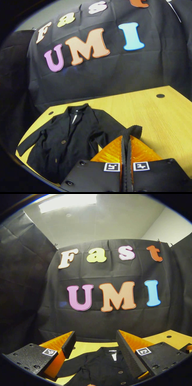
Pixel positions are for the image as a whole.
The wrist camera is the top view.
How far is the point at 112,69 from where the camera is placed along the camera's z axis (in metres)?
0.735

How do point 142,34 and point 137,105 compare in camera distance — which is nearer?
point 137,105

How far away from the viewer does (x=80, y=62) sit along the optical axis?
80.4cm

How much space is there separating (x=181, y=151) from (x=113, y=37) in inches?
33.81

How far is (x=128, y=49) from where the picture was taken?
2.055 feet

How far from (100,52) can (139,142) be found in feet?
2.545

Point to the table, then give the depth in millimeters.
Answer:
[171,127], 237 millimeters

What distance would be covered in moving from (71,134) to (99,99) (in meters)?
0.404

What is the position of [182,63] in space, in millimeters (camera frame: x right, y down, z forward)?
(661, -339, 493)

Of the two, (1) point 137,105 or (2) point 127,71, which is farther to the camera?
(2) point 127,71

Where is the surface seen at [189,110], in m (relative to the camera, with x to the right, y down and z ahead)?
(0.399, 0.066, 0.263)

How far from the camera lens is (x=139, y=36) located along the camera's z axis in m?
0.548

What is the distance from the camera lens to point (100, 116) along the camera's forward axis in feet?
1.510

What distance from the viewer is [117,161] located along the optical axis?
0.072m

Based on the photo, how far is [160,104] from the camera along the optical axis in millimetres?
402

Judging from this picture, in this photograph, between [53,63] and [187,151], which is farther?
[53,63]

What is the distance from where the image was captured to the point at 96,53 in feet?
2.392

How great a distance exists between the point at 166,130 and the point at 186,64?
0.705 meters
